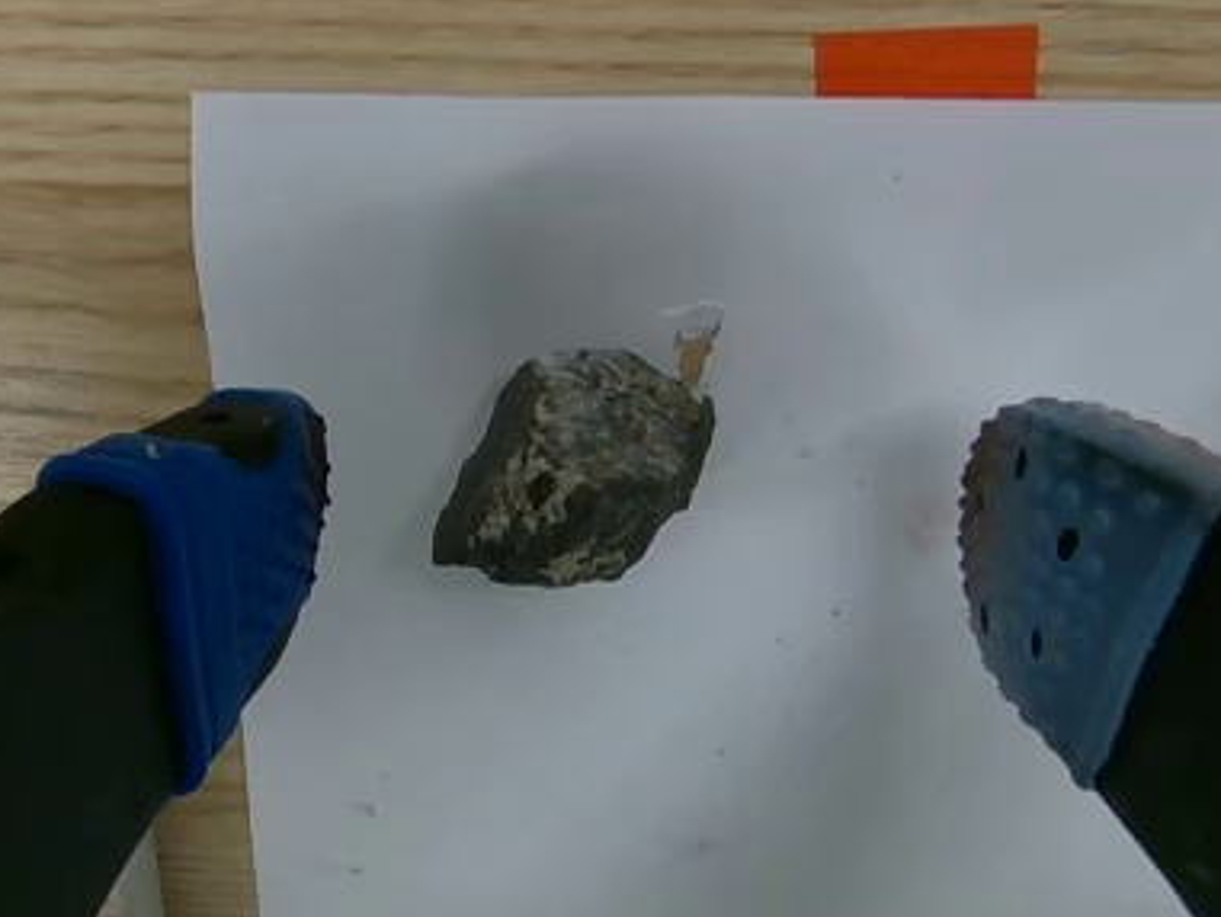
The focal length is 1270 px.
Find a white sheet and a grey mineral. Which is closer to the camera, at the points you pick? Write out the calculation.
White sheet: at (690, 870), depth ≈ 15.3 cm
Grey mineral: at (591, 456), depth ≈ 11.4 cm
Depths: 11.4 < 15.3
Closer to the camera: grey mineral
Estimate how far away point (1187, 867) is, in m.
0.099
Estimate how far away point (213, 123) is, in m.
0.126
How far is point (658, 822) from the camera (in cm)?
15.1
